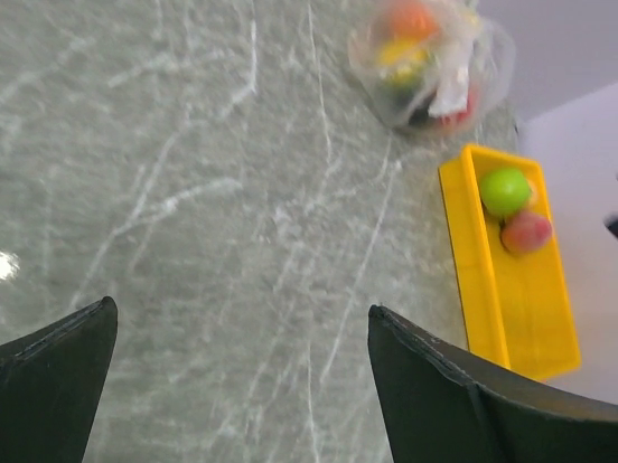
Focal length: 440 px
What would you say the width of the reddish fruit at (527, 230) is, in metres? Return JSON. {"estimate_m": 0.078}
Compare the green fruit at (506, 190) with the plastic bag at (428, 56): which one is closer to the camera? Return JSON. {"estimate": "plastic bag"}
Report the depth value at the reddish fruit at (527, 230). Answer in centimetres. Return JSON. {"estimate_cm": 73.7}
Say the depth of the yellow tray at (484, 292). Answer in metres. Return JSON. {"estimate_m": 0.645}
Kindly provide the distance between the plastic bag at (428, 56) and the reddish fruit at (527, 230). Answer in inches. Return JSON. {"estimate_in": 13.7}
